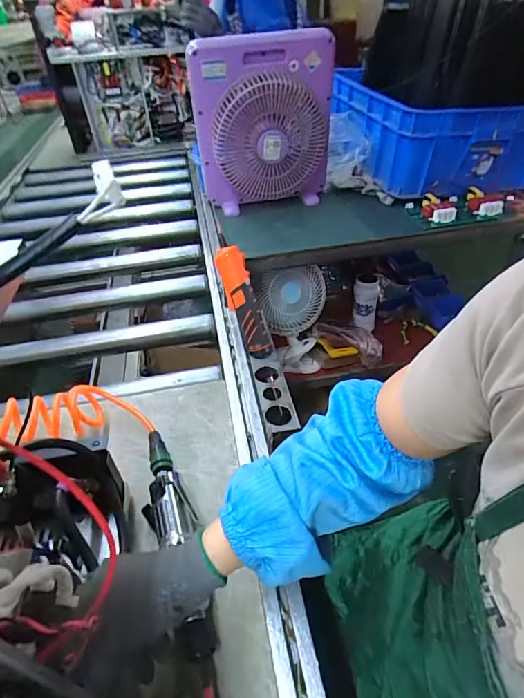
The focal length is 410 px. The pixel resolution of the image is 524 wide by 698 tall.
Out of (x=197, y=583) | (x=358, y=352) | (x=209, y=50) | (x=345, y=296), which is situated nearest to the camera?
(x=197, y=583)

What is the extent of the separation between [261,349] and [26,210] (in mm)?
904

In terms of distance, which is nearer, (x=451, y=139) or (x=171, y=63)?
(x=451, y=139)

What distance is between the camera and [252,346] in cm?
70.2

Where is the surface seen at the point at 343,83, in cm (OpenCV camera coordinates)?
(22.9, -74.0, 113.4)

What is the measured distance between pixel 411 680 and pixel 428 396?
0.351 metres

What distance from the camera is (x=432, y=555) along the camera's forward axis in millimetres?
460

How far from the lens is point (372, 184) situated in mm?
1037

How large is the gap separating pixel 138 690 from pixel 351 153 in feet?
3.867

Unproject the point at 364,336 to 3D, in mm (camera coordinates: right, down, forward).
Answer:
(289, -36, 1145)

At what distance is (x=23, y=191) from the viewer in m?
1.360

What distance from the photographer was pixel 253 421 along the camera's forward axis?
1.901 feet

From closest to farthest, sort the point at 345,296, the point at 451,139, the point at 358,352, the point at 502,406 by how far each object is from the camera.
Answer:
the point at 502,406 < the point at 451,139 < the point at 358,352 < the point at 345,296

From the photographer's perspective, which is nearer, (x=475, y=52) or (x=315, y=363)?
(x=475, y=52)

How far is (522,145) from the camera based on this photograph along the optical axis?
965mm

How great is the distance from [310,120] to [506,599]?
36.70 inches

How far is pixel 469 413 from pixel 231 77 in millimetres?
868

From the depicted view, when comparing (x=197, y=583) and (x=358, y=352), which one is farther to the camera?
(x=358, y=352)

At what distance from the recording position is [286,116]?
879 mm

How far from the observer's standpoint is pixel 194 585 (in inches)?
12.96

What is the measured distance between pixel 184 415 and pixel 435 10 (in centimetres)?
108.5

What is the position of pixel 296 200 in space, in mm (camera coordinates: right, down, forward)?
(89, -379, 1033)

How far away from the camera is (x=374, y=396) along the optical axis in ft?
1.187
